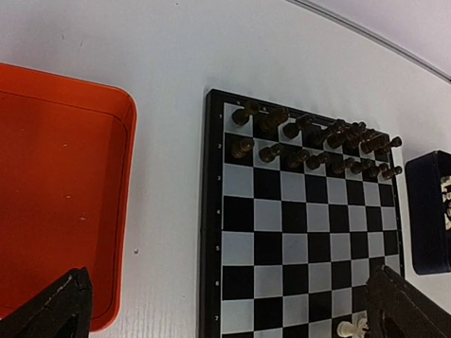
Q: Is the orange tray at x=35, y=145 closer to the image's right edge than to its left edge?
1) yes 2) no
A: 2) no
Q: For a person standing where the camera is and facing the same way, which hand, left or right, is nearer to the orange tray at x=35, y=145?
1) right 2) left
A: 2) left
